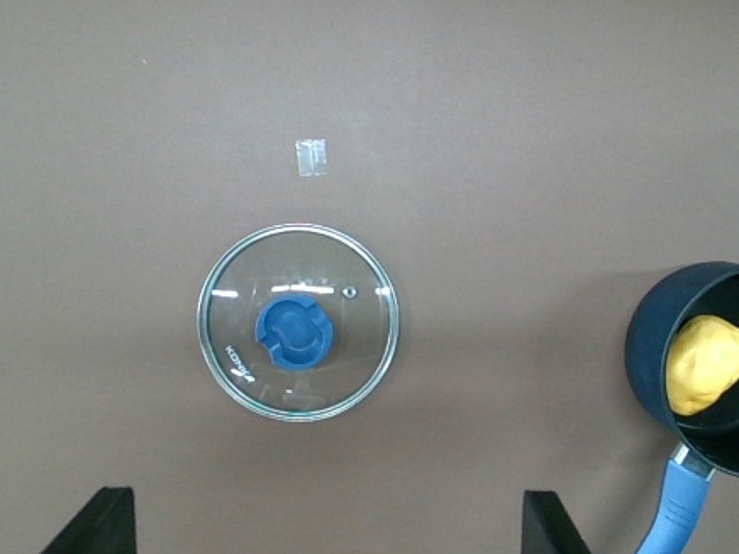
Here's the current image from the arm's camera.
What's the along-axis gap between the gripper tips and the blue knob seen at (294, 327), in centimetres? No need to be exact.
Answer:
36 cm
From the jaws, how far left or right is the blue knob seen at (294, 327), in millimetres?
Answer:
left 53 mm
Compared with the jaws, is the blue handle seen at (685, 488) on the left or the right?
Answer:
right
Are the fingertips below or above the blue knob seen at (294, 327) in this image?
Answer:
below
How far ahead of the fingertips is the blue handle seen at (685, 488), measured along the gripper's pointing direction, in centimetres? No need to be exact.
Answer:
33 cm
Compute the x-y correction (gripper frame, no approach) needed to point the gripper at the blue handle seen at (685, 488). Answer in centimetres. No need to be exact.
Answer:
right 25 cm, then down 15 cm
